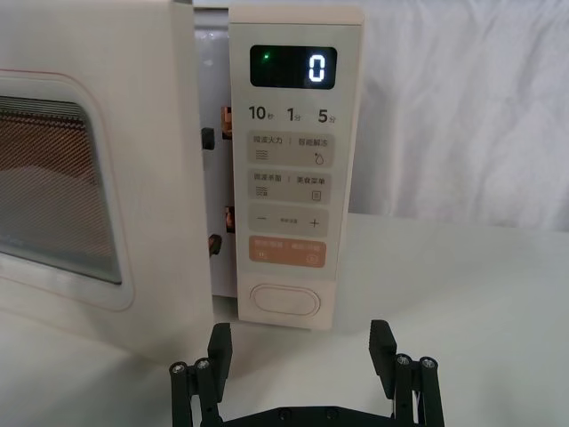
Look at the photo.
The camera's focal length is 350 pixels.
distance camera the spot at x=453, y=276
Round it.
40cm
I want to know how far the spot at x=387, y=112 is from the camera. Round it.
55cm
From this vantage point, how far off is the spot at x=543, y=101? Round it.
51cm
How far off is the spot at x=329, y=212 from whoever took this picture? Round it.
25cm
For the spot at x=548, y=46 and the spot at x=204, y=16, how much farther from the camera is the first? Round it.
28cm
What's the distance from my viewpoint to the spot at x=347, y=390? Round it.
26cm
Based on this photo, what's the distance between the spot at x=204, y=16 and the spot at x=548, y=46? Round it.
52cm
